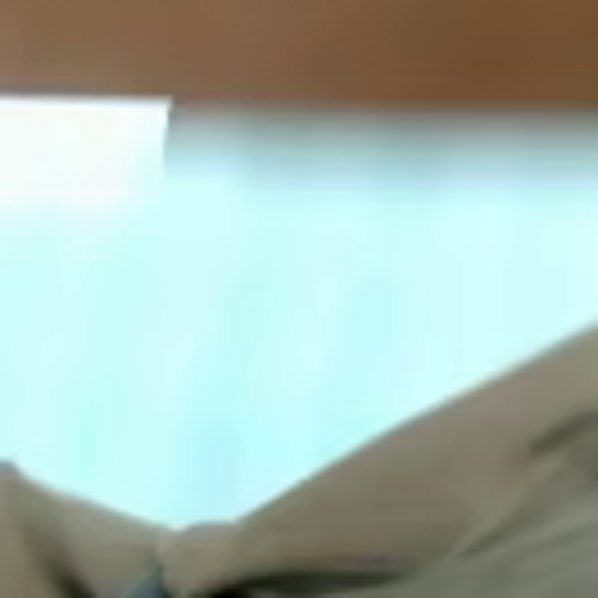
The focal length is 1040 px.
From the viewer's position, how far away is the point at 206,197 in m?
0.656

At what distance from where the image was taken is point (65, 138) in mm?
705

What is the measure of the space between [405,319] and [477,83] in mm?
159

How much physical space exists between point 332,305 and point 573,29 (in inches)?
8.15

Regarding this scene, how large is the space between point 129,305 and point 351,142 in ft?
0.554

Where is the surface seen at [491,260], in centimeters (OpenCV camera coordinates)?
(10.4, -2.0, 59.0)

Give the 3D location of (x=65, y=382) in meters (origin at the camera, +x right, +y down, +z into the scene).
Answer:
(-0.144, 0.051, 0.633)

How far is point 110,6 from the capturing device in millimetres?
684

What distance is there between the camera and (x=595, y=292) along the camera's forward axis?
572 mm

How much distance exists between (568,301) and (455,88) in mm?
160

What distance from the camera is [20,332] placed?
654mm

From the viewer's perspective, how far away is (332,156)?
2.139 feet

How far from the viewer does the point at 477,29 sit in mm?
642

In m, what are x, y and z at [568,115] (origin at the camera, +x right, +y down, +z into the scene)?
(0.153, -0.104, 0.636)

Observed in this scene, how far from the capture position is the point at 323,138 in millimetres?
662

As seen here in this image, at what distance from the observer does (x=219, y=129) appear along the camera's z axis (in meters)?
0.684

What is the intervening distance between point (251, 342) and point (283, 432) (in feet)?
0.191

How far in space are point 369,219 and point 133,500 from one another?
0.699ft
